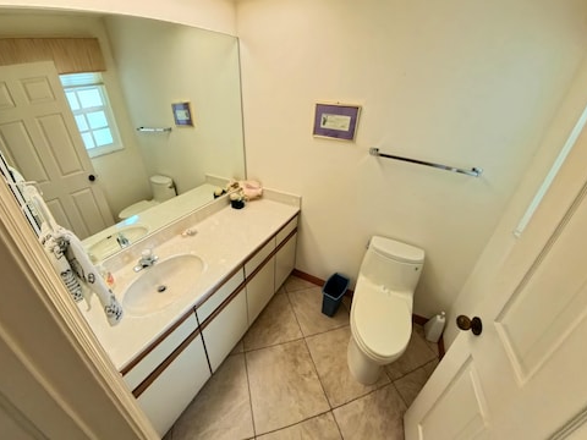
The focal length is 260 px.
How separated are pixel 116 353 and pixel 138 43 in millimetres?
1447

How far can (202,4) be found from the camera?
4.57 ft

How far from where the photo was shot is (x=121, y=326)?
0.98 m

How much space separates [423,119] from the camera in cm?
148

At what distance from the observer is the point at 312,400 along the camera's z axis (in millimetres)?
1518

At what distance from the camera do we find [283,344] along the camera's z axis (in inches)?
70.9

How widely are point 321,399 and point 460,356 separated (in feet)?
2.92

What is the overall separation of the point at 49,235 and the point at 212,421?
4.13ft

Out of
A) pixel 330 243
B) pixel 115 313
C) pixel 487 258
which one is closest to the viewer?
pixel 115 313

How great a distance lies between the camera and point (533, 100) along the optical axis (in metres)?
1.28

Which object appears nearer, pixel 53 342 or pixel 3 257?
pixel 3 257

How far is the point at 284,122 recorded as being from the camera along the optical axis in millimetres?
1789

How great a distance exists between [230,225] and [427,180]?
1.27 m

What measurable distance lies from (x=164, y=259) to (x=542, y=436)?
154 centimetres

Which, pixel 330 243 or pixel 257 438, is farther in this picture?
pixel 330 243

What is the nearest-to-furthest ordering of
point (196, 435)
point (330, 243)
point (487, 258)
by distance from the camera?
1. point (196, 435)
2. point (487, 258)
3. point (330, 243)

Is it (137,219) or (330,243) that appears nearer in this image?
(137,219)

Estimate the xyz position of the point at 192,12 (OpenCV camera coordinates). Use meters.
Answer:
(-0.57, -1.15, 1.37)

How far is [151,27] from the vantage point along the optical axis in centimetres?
126

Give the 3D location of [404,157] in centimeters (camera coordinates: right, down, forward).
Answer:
(63, -37, 160)

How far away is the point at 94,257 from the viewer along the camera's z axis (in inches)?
47.2

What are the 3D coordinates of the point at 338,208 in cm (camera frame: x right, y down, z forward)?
(30, -8, 193)

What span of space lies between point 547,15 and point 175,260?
2052mm
